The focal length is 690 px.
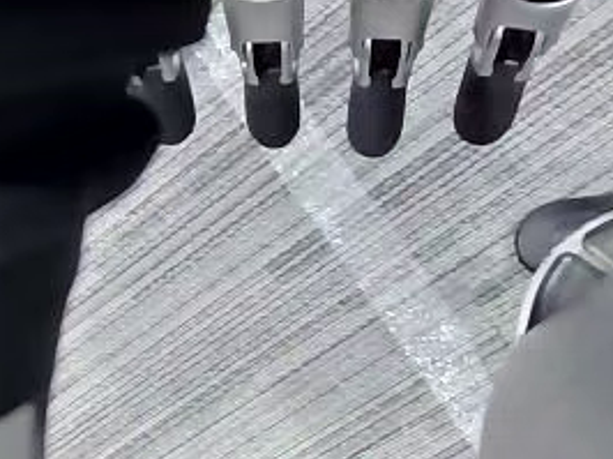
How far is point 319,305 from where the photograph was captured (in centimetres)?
63.1

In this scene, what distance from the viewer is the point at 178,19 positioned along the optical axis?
0.063 m

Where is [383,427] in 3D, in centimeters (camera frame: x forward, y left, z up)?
(62.7, -6.8, -17.8)

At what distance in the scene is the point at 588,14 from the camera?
575 mm

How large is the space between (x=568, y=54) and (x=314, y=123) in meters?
0.211

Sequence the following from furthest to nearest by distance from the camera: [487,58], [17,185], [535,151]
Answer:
[535,151] > [487,58] > [17,185]

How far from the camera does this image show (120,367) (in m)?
0.672

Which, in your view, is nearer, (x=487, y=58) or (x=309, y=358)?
(x=487, y=58)

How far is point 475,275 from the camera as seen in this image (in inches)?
23.80

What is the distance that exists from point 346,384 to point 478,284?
0.146 m

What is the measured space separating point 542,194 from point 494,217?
0.137ft

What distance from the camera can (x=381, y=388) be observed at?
62.5cm

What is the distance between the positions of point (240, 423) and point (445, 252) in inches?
9.77

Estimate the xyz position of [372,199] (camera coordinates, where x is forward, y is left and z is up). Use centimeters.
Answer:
(61.7, -5.7, 2.6)

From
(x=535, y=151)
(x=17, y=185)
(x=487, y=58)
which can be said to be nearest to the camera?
(x=17, y=185)

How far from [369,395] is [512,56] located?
0.515 metres

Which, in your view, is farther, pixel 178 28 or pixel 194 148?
pixel 194 148

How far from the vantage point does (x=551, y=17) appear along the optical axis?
5.41 inches

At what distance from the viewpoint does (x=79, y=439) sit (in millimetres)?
686

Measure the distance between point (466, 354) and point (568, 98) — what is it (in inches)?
8.90

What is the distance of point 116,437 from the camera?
67.8 centimetres

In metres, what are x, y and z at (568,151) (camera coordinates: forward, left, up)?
(0.585, -0.210, 0.063)
